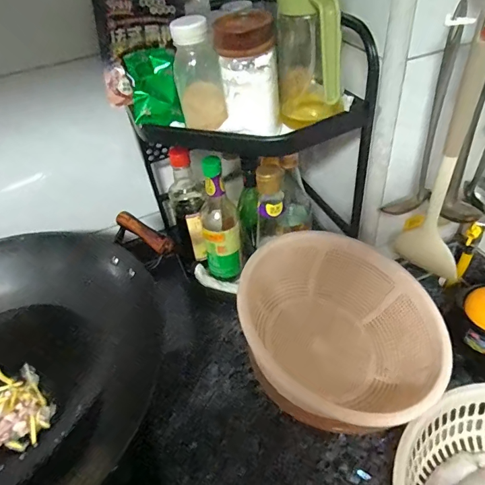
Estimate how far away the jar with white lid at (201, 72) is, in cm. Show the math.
Edge pixels: (187, 15), (206, 130)
Physical span ≈ 13.5 cm
Span in pixels = √((206 - 187)² + (130 - 15)²) = 117 px
Focal length ≈ 400 px
Depth = focal length · physical span / span in pixels = 400 · 13.5 / 117 = 46.2 cm
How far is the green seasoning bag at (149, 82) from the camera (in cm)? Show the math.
Edge pixels: (149, 47), (161, 126)
Physical span ≈ 10.2 cm
Span in pixels = √((161 - 149)² + (126 - 47)²) = 80 px
Depth = focal length · physical span / span in pixels = 400 · 10.2 / 80 = 51.0 cm
